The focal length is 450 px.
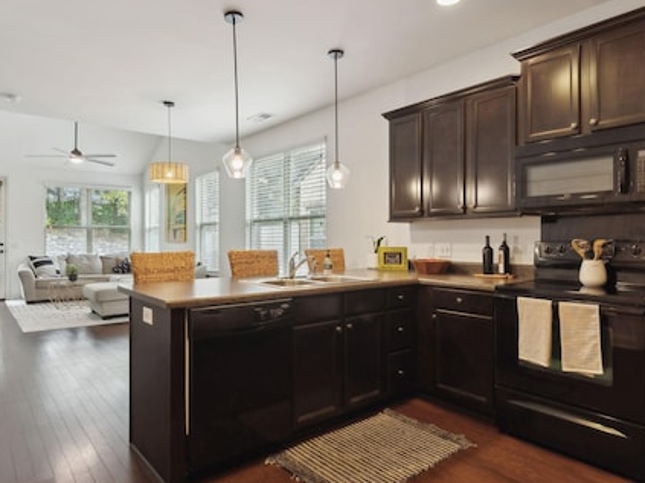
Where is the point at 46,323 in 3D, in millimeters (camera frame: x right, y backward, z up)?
(-3886, -6152, -1157)

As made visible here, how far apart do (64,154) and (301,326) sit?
335 inches

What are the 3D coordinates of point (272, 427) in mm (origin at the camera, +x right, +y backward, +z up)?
(-290, -2551, -1050)

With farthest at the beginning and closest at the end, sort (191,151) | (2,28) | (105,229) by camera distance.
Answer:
(105,229) → (191,151) → (2,28)

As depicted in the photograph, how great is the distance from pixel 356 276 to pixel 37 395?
266cm

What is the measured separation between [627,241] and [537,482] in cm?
156

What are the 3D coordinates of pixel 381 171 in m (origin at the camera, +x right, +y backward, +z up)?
(0.59, -4.62, 0.71)

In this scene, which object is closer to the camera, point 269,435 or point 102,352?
point 269,435

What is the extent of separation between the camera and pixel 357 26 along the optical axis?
3.36 metres

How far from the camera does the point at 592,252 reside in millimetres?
3001

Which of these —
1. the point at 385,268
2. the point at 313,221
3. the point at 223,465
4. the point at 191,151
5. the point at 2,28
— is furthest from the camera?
the point at 191,151

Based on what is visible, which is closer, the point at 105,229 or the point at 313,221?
the point at 313,221

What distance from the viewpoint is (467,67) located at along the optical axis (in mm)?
3949

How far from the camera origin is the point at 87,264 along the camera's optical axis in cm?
909

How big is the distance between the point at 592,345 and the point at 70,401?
3496mm

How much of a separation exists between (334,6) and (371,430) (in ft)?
9.20

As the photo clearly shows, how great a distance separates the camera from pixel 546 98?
119 inches

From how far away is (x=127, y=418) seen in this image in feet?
10.0

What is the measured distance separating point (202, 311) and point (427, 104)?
8.62 ft

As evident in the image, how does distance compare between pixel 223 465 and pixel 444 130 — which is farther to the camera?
pixel 444 130

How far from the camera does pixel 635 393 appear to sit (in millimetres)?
2436

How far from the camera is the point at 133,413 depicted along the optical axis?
2580 mm

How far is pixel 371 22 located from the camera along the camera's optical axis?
330 cm
